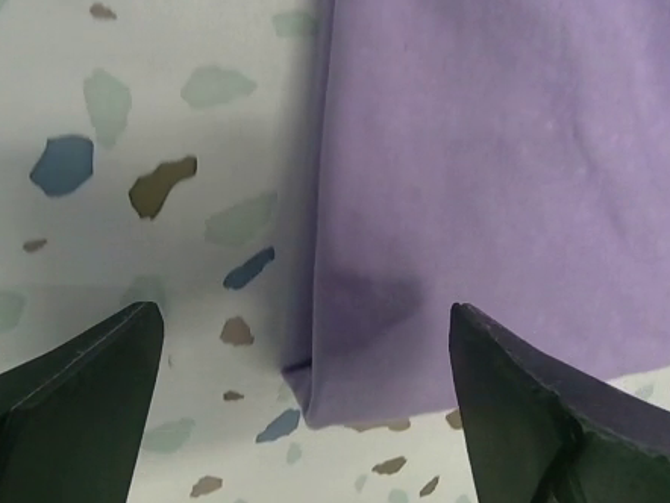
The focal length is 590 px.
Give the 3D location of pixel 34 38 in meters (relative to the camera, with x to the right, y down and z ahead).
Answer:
(-0.062, -0.044, 0.119)

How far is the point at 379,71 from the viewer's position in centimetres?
15.0

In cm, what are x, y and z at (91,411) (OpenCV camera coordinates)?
(-4.3, 2.8, 10.5)

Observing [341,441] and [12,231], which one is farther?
[341,441]

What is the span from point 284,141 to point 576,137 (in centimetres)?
9.3

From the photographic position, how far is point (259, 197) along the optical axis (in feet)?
0.503

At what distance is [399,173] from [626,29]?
0.085m

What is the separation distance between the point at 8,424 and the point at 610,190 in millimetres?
181

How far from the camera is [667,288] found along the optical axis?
22.9 cm

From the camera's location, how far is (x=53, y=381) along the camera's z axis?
0.308 ft

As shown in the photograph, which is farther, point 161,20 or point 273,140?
point 273,140

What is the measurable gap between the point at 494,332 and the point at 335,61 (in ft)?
0.247

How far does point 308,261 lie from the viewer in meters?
0.167

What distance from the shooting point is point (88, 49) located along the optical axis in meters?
0.123

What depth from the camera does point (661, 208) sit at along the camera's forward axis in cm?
20.8

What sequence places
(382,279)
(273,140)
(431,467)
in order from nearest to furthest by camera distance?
(273,140) → (382,279) → (431,467)

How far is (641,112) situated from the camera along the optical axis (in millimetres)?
188

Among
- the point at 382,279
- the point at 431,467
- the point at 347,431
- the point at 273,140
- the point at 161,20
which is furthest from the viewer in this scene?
the point at 431,467

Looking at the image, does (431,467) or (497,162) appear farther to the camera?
(431,467)

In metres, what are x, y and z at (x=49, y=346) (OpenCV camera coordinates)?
(-0.072, 0.024, 0.149)

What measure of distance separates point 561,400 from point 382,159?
0.090 metres

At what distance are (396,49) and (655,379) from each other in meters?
0.198

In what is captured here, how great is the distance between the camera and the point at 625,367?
0.764 feet
